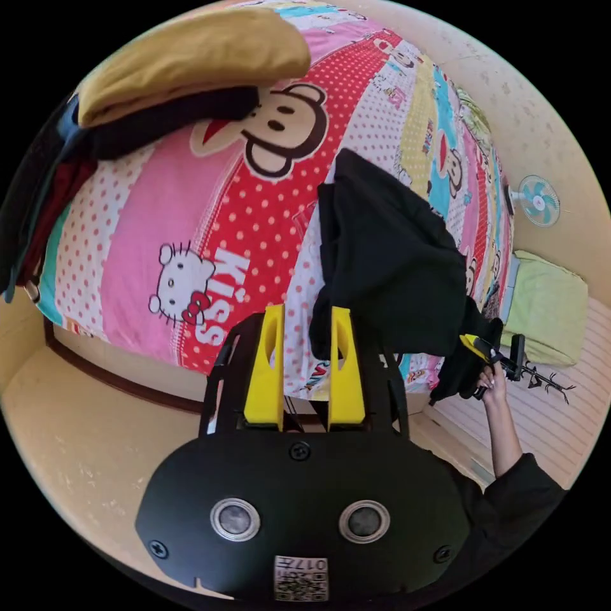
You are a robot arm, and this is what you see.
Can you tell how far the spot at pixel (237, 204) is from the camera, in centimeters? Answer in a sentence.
From the lens, the spot at pixel (237, 204) is about 19.9 cm away.
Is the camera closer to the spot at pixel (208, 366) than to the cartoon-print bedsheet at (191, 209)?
No
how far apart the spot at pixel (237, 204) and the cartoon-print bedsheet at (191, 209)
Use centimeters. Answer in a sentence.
The spot at pixel (237, 204) and the cartoon-print bedsheet at (191, 209) sit about 6.1 cm from each other.
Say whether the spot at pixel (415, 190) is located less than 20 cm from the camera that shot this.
No
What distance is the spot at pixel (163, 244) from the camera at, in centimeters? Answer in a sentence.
Measured from the camera, the spot at pixel (163, 244) is 17.5 cm away.
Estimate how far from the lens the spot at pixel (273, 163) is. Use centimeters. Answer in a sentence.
The distance between the lens and the spot at pixel (273, 163) is 19.9 cm.
